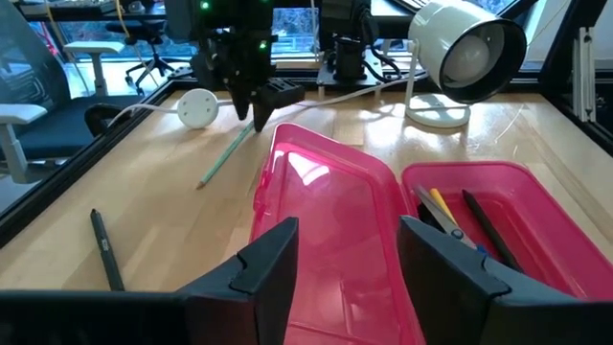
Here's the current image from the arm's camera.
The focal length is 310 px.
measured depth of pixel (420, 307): 0.086 meters.
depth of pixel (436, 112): 0.506 meters.
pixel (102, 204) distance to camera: 0.375 meters.
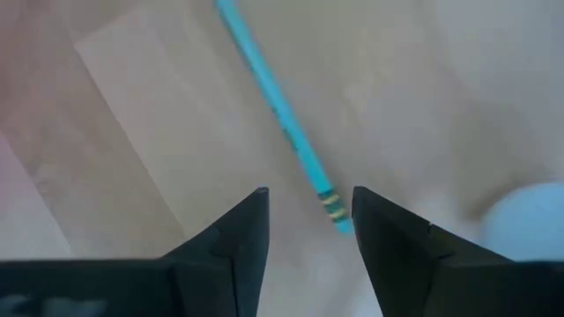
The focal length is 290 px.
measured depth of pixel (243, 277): 0.077 meters.
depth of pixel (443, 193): 0.128 meters.
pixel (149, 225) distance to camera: 0.127 meters.
